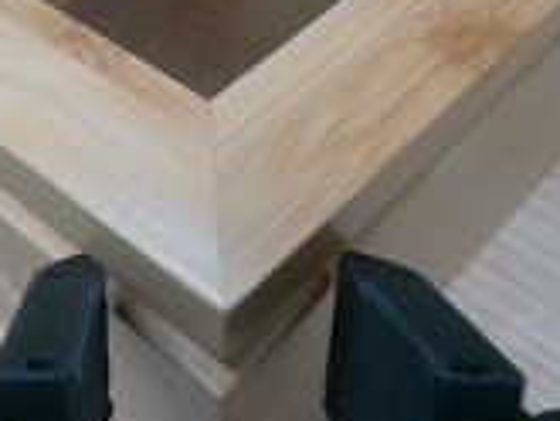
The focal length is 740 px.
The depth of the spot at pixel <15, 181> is 9 cm.
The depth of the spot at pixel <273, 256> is 8 cm.
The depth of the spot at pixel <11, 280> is 13 cm.
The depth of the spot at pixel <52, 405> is 6 cm.
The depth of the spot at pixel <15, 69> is 10 cm.
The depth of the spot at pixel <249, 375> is 9 cm.
